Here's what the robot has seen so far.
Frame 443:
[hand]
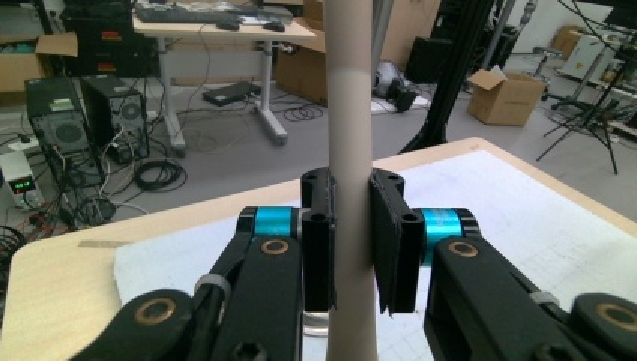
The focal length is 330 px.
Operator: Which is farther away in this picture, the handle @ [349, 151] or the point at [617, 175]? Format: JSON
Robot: {"result": "point at [617, 175]"}
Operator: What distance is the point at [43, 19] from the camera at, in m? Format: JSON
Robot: {"result_m": 2.18}
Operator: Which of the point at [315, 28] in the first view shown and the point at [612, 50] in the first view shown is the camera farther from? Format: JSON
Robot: {"result": "point at [612, 50] in the first view shown"}
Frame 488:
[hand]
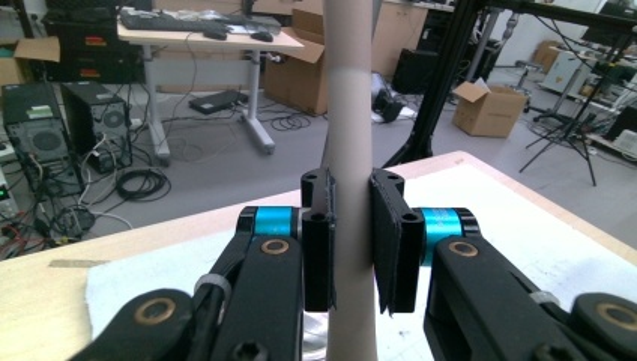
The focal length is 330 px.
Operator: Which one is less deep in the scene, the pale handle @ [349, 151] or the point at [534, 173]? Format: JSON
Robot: {"result": "pale handle @ [349, 151]"}
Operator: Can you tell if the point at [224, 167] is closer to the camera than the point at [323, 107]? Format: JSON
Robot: {"result": true}
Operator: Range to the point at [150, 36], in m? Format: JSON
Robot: {"result_m": 1.33}
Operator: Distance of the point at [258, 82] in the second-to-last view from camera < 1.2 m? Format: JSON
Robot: {"result": false}
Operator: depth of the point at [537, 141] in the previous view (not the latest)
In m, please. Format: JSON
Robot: {"result_m": 2.52}
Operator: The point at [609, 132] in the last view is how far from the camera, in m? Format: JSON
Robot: {"result_m": 2.93}
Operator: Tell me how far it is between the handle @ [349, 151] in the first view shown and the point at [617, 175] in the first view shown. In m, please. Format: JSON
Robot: {"result_m": 2.97}
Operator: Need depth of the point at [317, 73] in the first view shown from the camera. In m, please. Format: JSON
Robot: {"result_m": 2.45}
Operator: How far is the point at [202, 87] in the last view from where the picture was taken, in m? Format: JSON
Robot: {"result_m": 2.58}
